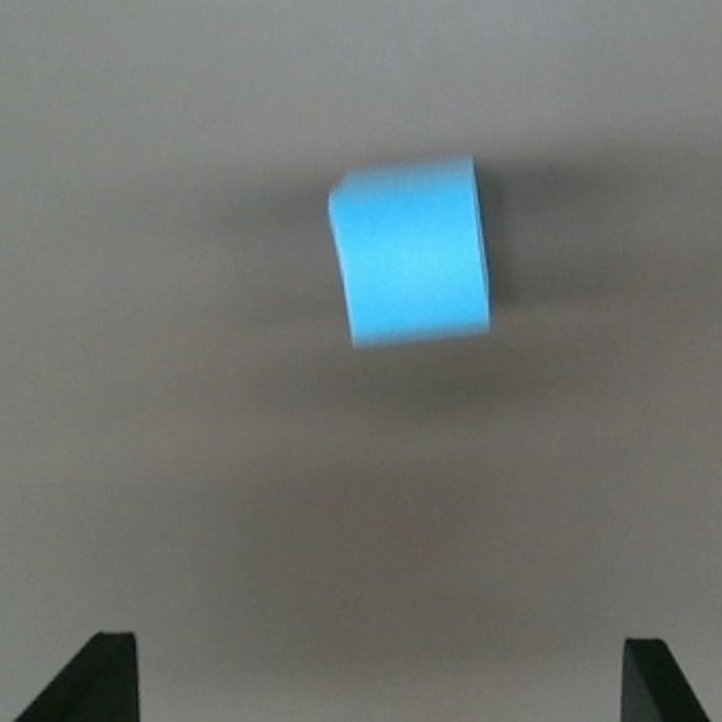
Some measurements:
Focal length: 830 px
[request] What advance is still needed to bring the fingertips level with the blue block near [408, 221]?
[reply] approximately 17.0 cm
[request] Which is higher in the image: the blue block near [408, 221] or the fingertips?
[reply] the blue block near [408, 221]
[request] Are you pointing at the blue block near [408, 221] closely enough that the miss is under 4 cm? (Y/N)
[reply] N
